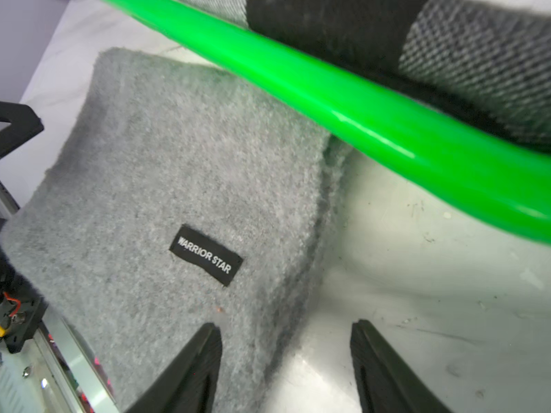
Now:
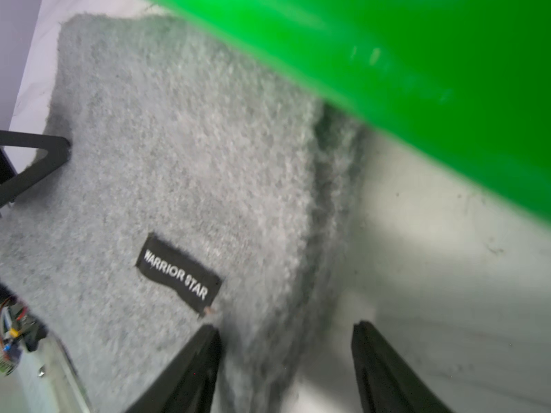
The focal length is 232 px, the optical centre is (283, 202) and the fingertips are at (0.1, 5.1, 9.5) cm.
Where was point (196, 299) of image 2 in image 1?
[222, 273]
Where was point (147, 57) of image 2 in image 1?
[201, 96]
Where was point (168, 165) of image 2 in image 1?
[203, 173]
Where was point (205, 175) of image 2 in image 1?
[235, 181]
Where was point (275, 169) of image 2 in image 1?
[297, 176]
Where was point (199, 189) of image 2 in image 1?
[228, 191]
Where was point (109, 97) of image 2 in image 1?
[149, 118]
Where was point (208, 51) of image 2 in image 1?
[254, 101]
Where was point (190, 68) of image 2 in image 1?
[239, 109]
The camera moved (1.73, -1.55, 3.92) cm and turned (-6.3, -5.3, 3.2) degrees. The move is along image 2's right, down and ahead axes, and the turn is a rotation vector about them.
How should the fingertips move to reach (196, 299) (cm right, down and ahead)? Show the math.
In image 1: (222, 273)
Lens distortion: small
With the camera's turn undone = (222, 273) rotated by (6.3, 5.3, -3.2) degrees = (249, 247)
Parallax in x = 249 - 196 = 53 px
Pixels from centre = 249 - 283 = -34 px
Depth = (focal length · move right - pixels from centre · move ahead) / parallax = (232 · 1.73 - (-34) · 3.92) / 53 = (401.36 - (-133.28)) / 53 = 534.64 / 53 = 10.1 cm
Right of the camera ≈ -3.8 cm
Down from the camera ≈ 3.9 cm
Offset = (right, down, depth) - fingertips = (-3.8, 3.9, 10.1) - (0.1, 5.1, 9.5) = (-3.9, -1.2, 0.6) cm
Is that point where the fingertips would close? maybe
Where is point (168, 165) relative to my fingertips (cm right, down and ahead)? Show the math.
In image 1: (203, 173)
Lens distortion: small
With the camera's turn undone = (203, 173) rotated by (6.3, 5.3, -3.2) degrees = (223, 152)
Parallax in x = 223 - 168 = 55 px
Pixels from centre = 223 - 283 = -60 px
Depth = (focal length · move right - pixels from centre · move ahead) / parallax = (232 · 1.73 - (-60) · 3.92) / 55 = (401.36 - (-235.2)) / 55 = 636.56 / 55 = 11.6 cm
Right of the camera ≈ -5.7 cm
Down from the camera ≈ -1.7 cm
Offset = (right, down, depth) - fingertips = (-5.7, -1.7, 11.6) - (0.1, 5.1, 9.5) = (-5.8, -6.8, 2.1) cm
Is that point where the fingertips would close? no
